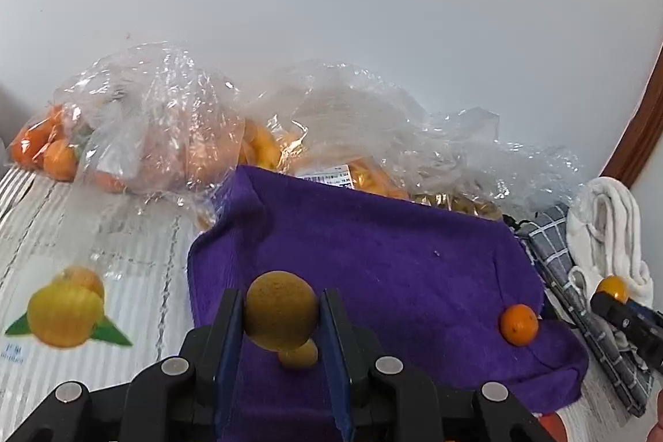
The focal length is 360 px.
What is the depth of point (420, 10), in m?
0.332
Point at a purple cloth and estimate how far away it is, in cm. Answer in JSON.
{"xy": [428, 278], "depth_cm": 31.2}
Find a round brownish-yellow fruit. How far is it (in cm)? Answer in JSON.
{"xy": [280, 303], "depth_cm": 11.2}
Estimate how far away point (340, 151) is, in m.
0.350
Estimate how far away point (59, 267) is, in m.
0.218
